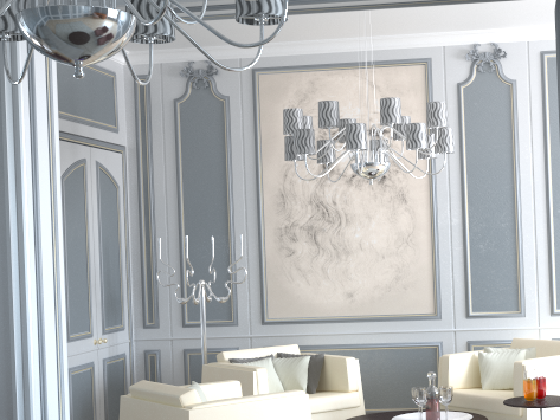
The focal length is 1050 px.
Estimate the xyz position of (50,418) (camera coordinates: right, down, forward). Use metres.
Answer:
(-0.88, 0.81, 4.18)

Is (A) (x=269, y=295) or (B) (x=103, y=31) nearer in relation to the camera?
(B) (x=103, y=31)

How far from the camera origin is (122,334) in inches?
300

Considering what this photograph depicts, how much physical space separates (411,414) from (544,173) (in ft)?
6.77

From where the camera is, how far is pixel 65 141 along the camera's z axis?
696 cm

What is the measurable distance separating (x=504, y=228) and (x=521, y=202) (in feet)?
0.71

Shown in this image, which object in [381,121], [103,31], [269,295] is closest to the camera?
[103,31]

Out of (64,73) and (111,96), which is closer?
(64,73)

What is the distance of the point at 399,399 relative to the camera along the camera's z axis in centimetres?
734

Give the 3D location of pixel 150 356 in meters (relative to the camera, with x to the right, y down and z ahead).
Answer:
(-0.93, 1.07, 7.77)

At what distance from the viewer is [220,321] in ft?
25.1

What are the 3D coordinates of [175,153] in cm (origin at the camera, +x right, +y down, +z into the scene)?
(-74, -41, 777)

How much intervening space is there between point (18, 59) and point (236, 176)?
364cm

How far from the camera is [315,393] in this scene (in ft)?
22.5

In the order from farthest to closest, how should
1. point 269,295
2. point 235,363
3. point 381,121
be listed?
point 269,295
point 235,363
point 381,121

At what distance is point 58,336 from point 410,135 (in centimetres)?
228

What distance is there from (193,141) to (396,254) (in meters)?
1.69

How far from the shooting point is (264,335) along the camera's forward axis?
7571 millimetres

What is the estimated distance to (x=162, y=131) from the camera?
781cm

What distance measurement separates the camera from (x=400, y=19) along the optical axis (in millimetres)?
6848

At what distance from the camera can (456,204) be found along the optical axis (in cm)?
728

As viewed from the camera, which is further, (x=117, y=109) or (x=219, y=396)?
(x=117, y=109)

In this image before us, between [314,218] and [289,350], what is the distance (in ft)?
3.22
